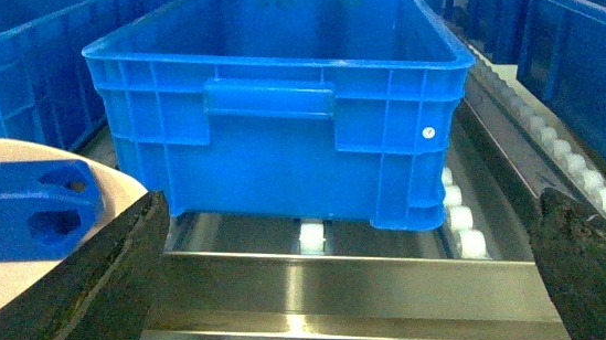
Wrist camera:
Determine the left-right offset of the white rollers at (457,220) from the fingertips. Tell me briefly.

Just about 5.4 inches to the right.

wrist cam says up or down from the gripper axis for the white rollers at (457,220)? Answer in a sentence.

Go down to aim at the white rollers at (457,220).

How much further along its pointing direction must the tool tip go to reach the level of the white rollers at (457,220)? Tell me briefly.

Still 9.5 inches.

